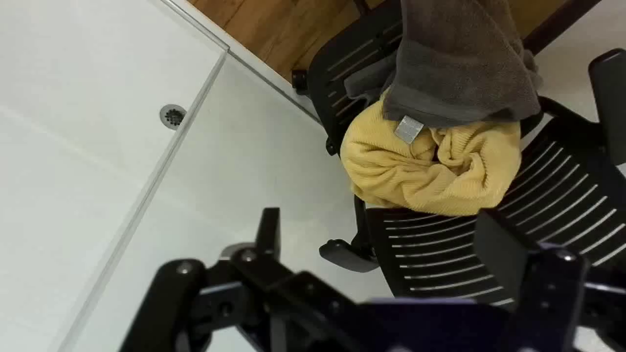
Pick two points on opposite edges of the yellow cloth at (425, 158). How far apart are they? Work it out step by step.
Real size: about 38.6 cm
Edge pixels: (342, 140), (514, 178)
Size in the image = sqrt((514 - 342)^2 + (178 - 140)^2) = 176 px
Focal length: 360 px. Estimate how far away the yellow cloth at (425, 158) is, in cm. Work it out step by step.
Distance from the camera = focal length * real size / size in the image = 360 * 38.6 / 176 = 79.0 cm
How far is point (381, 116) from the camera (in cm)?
83.4
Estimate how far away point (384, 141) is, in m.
0.853
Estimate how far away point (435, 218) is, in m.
0.870
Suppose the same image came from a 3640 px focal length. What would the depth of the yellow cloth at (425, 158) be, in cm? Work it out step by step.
Distance from the camera = focal length * real size / size in the image = 3640 * 38.6 / 176 = 798.3 cm
